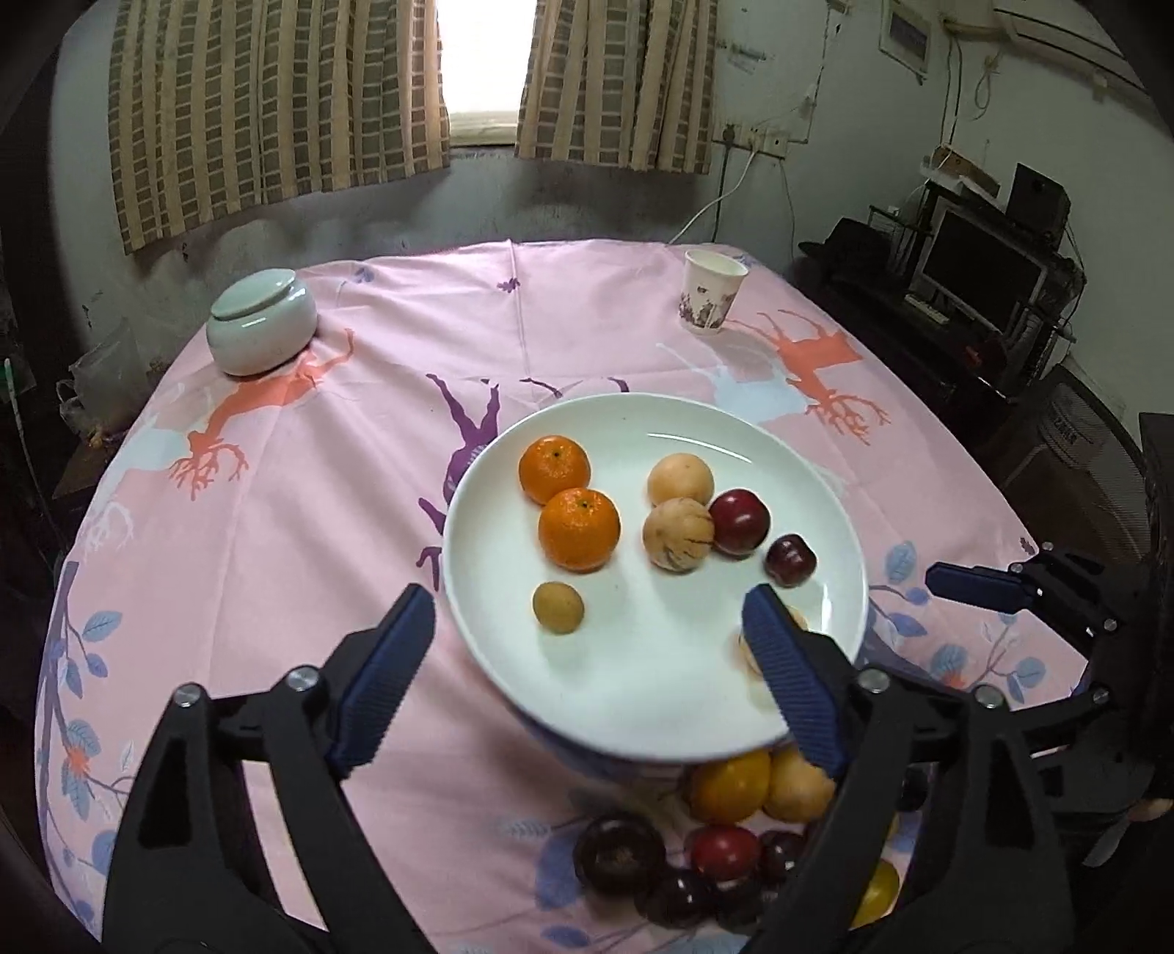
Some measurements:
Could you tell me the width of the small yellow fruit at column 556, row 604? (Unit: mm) 27 mm
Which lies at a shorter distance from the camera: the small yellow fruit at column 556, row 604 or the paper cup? the small yellow fruit
